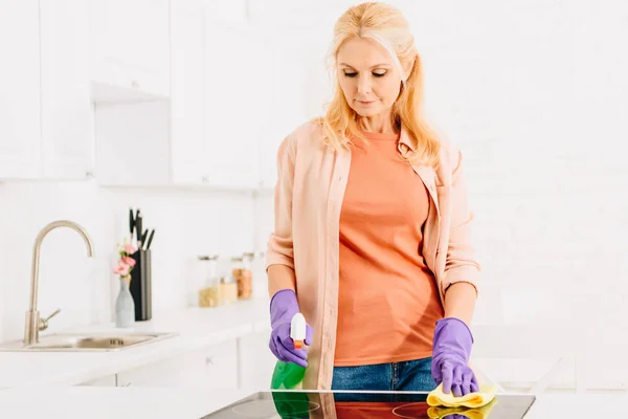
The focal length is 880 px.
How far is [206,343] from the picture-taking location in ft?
9.55

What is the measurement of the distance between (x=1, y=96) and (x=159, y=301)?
1.54 m

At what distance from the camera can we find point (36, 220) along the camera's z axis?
2.87m

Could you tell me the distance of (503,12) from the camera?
4.16 metres

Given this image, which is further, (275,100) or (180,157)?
(275,100)

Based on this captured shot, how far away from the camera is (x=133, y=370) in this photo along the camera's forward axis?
2559 mm

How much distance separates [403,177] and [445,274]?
0.71 ft

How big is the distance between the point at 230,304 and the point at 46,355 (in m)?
1.55

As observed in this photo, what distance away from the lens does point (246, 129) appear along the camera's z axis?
3775 mm

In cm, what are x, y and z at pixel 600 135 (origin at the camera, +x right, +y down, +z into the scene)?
(132, -34, 404)

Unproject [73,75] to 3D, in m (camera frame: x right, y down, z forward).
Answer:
(-0.70, -0.39, 2.57)

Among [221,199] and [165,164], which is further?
[221,199]

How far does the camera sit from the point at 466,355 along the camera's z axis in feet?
5.18

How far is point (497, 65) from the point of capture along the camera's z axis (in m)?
4.17

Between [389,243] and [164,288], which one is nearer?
[389,243]

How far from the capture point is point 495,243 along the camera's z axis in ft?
13.6

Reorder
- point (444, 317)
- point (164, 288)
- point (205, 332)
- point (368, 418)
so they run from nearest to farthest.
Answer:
point (368, 418) → point (444, 317) → point (205, 332) → point (164, 288)

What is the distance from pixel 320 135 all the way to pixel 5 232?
1338mm

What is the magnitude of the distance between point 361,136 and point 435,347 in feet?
1.54

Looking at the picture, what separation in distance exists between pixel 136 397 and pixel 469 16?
3254mm

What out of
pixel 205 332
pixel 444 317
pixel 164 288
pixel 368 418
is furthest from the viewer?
pixel 164 288

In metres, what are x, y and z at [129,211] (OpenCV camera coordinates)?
(-0.71, 0.01, 3.37)

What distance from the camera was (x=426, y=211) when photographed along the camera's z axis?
1.78 m
